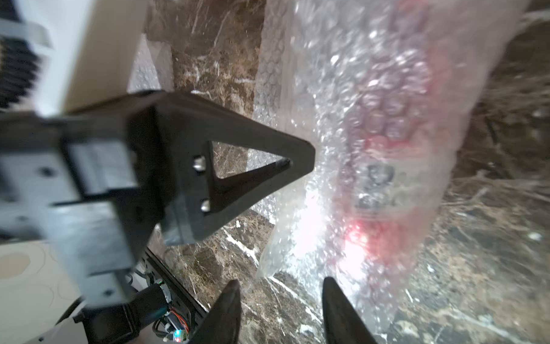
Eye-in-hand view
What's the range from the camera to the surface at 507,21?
10.6 cm.
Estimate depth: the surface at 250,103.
23.1 cm.
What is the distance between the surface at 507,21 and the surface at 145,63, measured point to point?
33.4 cm.
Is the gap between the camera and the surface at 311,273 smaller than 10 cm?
No.
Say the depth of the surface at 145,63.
26.5 cm.
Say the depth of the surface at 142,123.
7.2 cm.
